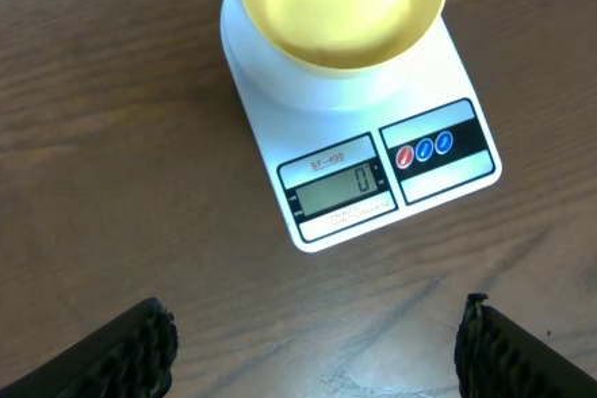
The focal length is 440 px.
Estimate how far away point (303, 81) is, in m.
0.256
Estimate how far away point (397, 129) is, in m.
0.297
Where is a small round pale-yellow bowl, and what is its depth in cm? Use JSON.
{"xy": [330, 31], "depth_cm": 28.1}
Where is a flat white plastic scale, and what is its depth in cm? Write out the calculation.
Location: (344, 102)
Edges: (249, 120), (452, 46)
Span in the image = sqrt((452 - 249)^2 + (120 - 46)^2) = 216 px
True span ≈ 14.9 cm
Distance = focal length * true span / span in the image = 440 * 14.9 / 216 = 30.4 cm
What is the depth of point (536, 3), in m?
0.337
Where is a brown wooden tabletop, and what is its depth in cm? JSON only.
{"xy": [46, 134], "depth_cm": 31.4}
